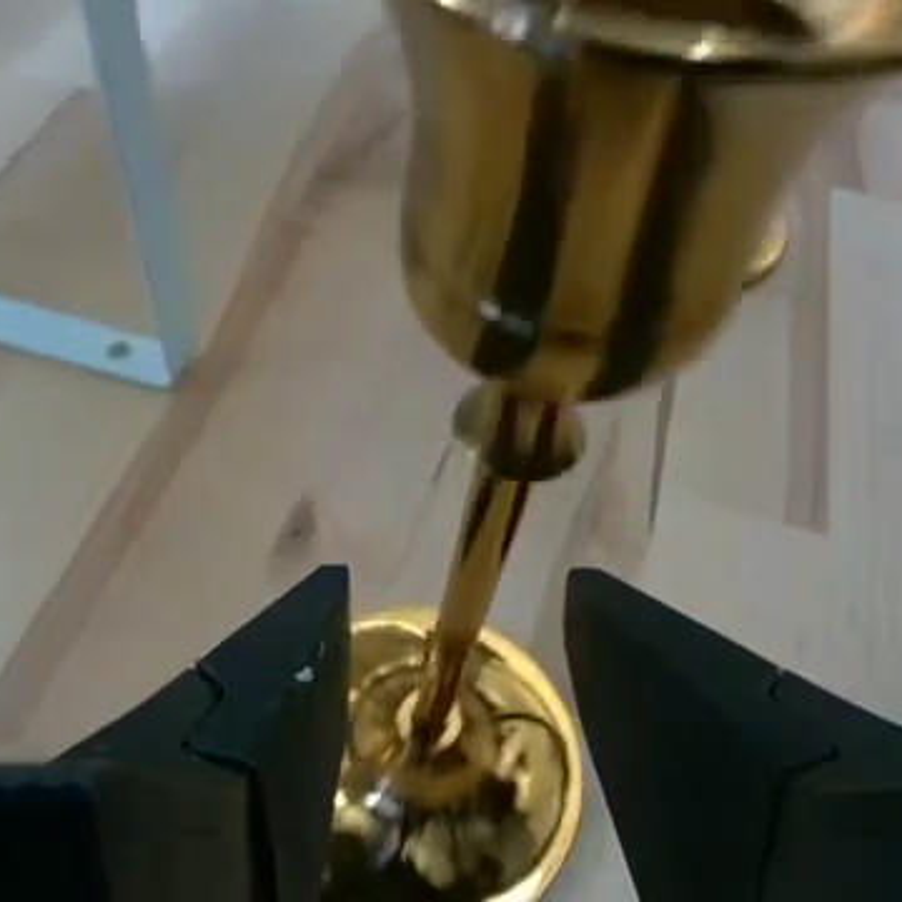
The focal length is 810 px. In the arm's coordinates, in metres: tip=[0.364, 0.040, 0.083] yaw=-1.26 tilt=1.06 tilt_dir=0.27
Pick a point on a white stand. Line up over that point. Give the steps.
White stand: at (144, 359)
Spot straight below the gripper: (428, 727)
Error right in the picture ≈ -0.076 m
Error up in the picture ≈ 0.114 m
Picture right, in the arm's axes = (cos(yaw), sin(yaw)) = (cos(-1.26), sin(-1.26)) = (0.306, -0.952)
Picture up, in the arm's axes = (-sin(yaw), cos(yaw)) = (0.952, 0.306)
Move = error right × picture right + error up × picture up = -0.076 × (0.306, -0.952) + 0.114 × (0.952, 0.306) = (0.085, 0.107) m
Target = tip + move = (0.364, 0.040) + (0.085, 0.107) = (0.449, 0.147) m
Distance to move = √(0.085² + 0.107²) = 0.137 m
Lined up before moving (within 0.02 m)? 0.137 ≥ 0.02, so no
